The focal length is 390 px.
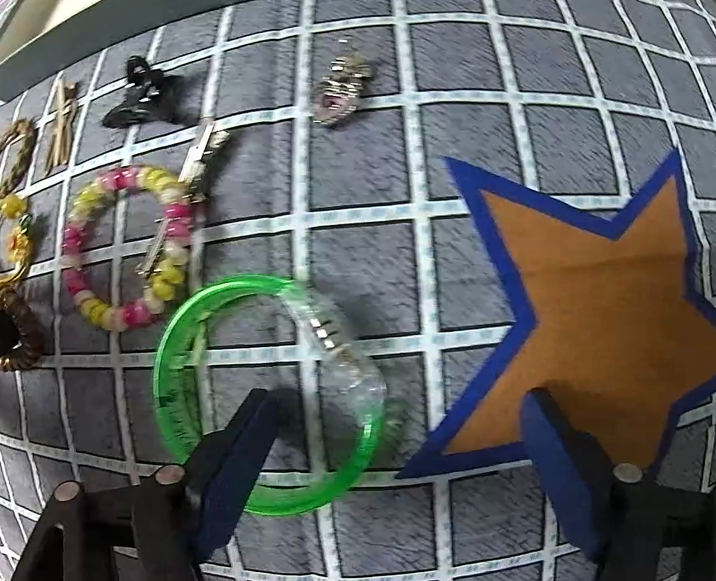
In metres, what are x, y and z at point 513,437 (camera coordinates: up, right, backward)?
(-0.042, 0.044, -0.100)

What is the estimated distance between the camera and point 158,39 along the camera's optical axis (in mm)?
129

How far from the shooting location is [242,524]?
0.339 ft

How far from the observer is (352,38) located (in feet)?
0.39

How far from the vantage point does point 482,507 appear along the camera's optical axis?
9.8 centimetres

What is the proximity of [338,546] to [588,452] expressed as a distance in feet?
0.25

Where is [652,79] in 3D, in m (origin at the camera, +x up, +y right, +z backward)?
(0.087, 0.115, -0.107)

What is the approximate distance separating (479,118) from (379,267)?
5.7 centimetres

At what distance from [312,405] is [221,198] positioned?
6.8 cm

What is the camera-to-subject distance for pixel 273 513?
0.10 metres

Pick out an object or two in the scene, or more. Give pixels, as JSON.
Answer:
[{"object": "green bangle", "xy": [179, 344]}]

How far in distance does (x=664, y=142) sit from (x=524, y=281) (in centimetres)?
8.3

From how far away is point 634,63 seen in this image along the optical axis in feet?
0.36

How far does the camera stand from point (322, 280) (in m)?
0.11

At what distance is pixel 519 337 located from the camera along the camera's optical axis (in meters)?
0.10
